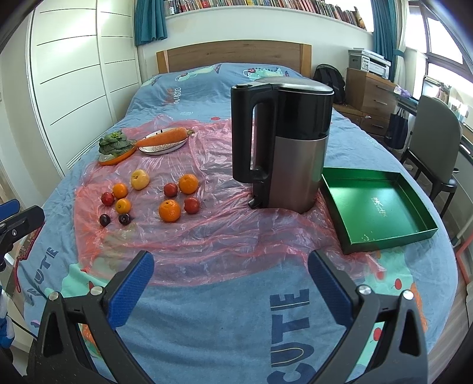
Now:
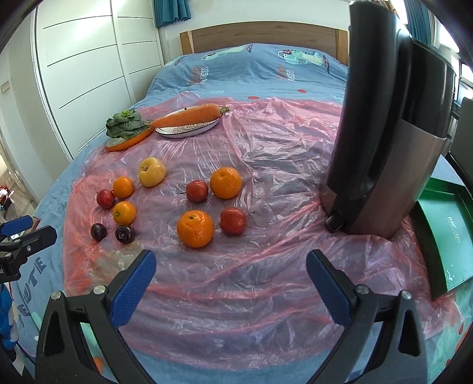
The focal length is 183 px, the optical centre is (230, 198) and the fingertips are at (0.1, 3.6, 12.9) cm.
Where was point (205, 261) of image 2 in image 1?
[175, 227]
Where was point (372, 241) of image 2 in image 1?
[280, 211]
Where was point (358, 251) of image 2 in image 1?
[267, 217]
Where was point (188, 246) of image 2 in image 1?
[165, 221]
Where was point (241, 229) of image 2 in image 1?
[196, 209]
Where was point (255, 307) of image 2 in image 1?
[203, 249]
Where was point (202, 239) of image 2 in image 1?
[173, 215]
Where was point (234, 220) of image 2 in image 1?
[192, 203]
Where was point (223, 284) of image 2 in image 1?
[185, 238]
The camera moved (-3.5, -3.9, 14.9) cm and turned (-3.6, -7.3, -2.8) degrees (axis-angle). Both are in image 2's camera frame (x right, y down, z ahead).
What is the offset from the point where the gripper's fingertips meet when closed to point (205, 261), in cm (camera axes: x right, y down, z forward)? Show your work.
In image 1: (175, 227)
Lens distortion: small
Without the rotation = (175, 227) rotated by (3.6, 7.3, 2.8) degrees = (199, 213)
Disparity in y = 213 - 261 = -48 px
Pixels from centre = 213 - 198 = 15 px
Depth = (focal length * move down - pixels from centre * move ahead) / disparity = (183 * (-3.9) - 15 * 14.9) / (-48) = (-713.7 - 223.5) / (-48) = -937.2 / (-48) = 19.5 cm
Right of the camera: about -2.8 cm
Down from the camera: about 7.1 cm
From the fingertips = (right, down, depth) - fingertips = (-2.8, 7.1, 19.5) - (0.1, 3.6, 12.9) = (-2.9, 3.5, 6.6) cm
If I closed now, would that point be between the fingertips? no
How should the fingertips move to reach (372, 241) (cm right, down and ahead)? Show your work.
In image 1: (280, 211)
Lens distortion: too large to triangulate
Estimated depth: about 15.8 cm
Right of the camera: about 16.2 cm
Down from the camera: about 4.9 cm
From the fingertips = (right, down, depth) - fingertips = (16.2, 4.9, 15.8) - (0.1, 3.6, 12.9) = (16.1, 1.3, 2.9) cm
If I closed now, would that point be between the fingertips? no
